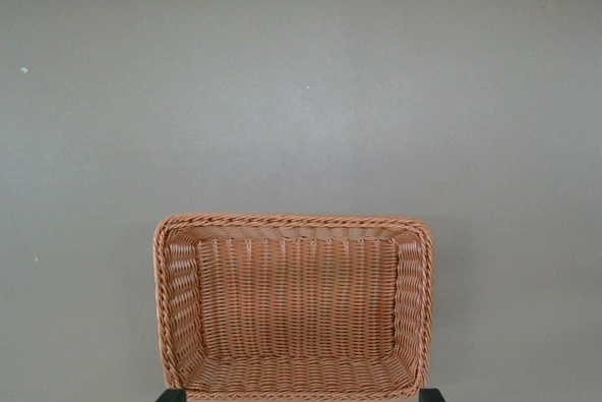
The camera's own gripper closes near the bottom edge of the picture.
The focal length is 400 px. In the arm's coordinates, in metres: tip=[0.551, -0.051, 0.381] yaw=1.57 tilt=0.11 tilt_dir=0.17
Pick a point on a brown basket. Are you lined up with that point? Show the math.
Brown basket: pixel (283, 307)
Spot straight below the gripper: (315, 240)
Gap right in the image ≈ -0.048 m
Gap up in the image ≈ -0.094 m
Image right, in the arm's axes = (cos(yaw), sin(yaw)) = (cos(1.57), sin(1.57)) = (0.001, 1.000)
Image up, in the arm's axes = (-sin(yaw), cos(yaw)) = (-1.000, 0.001)
Move = gap right × image right + gap up × image up = -0.048 × (0.001, 1.000) + (-0.094) × (-1.000, 0.001) = (0.094, -0.048) m
New position = tip + move = (0.551, -0.051) + (0.094, -0.048) = (0.645, -0.099) m
Length of the move = √(0.094² + (-0.048)²) = 0.106 m
Lined up (within 0.02 m)? 0.106 ≥ 0.02, so no
